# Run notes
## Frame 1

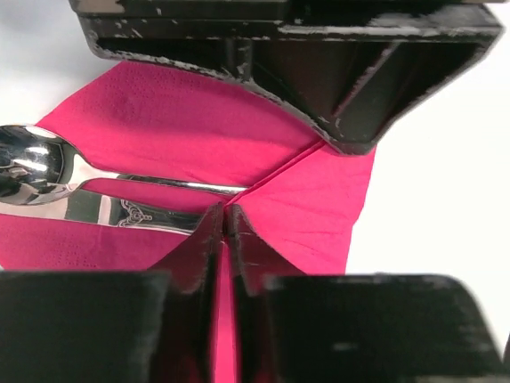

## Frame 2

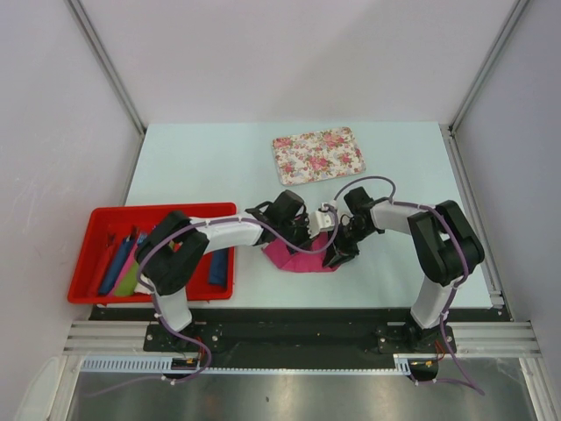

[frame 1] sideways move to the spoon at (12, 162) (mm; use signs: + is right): -94
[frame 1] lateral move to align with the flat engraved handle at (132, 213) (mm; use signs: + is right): -45
